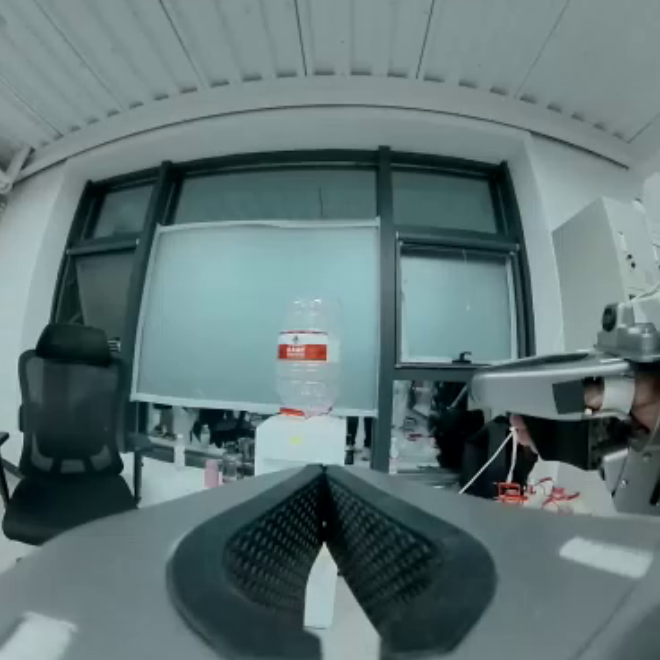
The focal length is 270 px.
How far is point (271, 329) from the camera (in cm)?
159.0
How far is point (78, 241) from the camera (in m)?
1.74
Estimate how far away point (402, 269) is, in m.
1.57
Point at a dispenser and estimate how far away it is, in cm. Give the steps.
Location: (295, 443)
Opposite edges: (255, 443), (345, 443)
Apparent size = 345 - 255 = 90 px
Real size: about 28.9 cm
Depth = focal length * real size / apparent size = 270 * 28.9 / 90 = 86.7 cm
